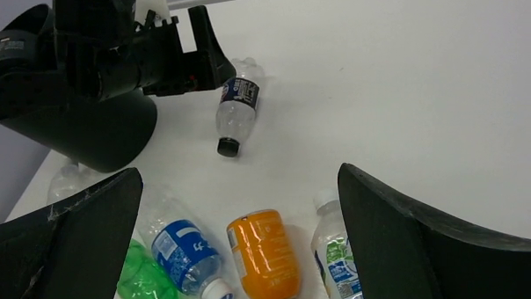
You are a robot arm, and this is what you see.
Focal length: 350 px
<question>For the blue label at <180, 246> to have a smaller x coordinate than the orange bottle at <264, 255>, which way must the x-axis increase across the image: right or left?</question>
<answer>Right</answer>
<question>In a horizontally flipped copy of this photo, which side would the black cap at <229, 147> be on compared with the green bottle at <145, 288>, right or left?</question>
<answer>Left</answer>
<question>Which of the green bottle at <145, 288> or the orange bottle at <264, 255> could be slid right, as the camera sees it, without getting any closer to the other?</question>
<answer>The orange bottle</answer>
